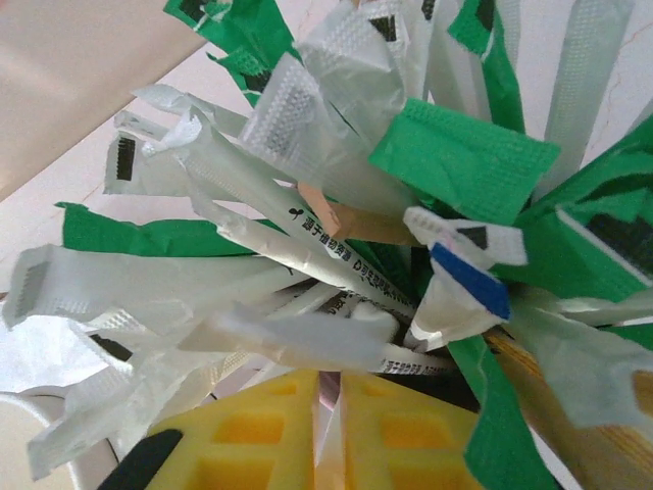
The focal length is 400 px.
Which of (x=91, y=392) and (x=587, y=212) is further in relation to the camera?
(x=91, y=392)

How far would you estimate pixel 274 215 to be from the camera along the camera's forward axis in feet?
0.320

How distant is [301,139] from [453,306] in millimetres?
38

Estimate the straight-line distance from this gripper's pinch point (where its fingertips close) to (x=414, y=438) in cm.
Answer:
2.7

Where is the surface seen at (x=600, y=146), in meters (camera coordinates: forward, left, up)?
(0.248, -0.173, 0.062)

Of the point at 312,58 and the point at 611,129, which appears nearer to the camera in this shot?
the point at 312,58

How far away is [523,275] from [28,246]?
0.507 m

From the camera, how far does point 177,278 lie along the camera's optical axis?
0.281ft

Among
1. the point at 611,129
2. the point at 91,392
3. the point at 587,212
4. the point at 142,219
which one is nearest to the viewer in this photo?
the point at 587,212

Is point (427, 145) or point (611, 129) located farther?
point (611, 129)

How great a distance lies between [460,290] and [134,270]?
0.203ft

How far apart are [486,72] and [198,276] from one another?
2.81 inches

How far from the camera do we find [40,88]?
0.379 m

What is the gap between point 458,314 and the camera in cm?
7.1

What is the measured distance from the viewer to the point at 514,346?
7.6 centimetres

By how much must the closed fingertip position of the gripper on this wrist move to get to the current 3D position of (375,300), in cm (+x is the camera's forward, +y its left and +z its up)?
(1.0, -1.2, 1.9)

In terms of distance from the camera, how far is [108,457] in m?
0.123

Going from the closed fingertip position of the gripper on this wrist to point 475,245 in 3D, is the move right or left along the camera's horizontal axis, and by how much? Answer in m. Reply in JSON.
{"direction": "right", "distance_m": 0.021}

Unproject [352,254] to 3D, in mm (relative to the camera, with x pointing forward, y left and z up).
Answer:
(101, -7, -2)

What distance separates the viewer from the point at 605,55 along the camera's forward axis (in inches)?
2.52

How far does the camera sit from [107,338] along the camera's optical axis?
0.073 metres

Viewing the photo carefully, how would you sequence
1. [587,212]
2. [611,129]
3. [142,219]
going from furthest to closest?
[142,219] > [611,129] > [587,212]

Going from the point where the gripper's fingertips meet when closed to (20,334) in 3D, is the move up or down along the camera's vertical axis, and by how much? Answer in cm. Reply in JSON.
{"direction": "down", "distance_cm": 4.3}

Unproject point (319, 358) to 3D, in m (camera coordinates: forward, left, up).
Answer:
(0.083, 0.001, -0.024)

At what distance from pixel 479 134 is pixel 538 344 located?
37mm

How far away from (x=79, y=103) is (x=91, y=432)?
0.438 metres

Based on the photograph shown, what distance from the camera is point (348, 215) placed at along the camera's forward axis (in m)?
0.077
